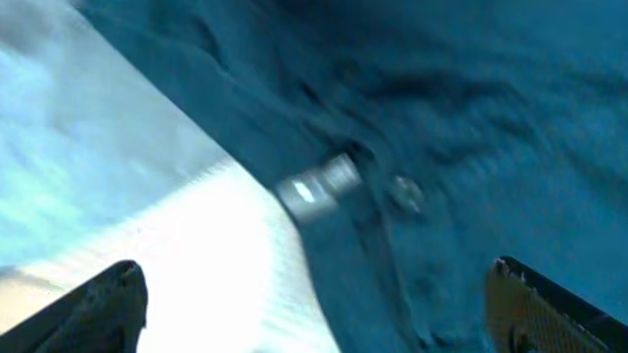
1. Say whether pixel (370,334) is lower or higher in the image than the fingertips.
lower
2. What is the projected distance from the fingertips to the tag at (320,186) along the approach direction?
17.1 centimetres
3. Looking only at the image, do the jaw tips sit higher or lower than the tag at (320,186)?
lower
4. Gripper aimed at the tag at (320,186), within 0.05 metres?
nope
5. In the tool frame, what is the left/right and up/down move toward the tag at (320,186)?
right 0.3 centimetres, then down 9.0 centimetres
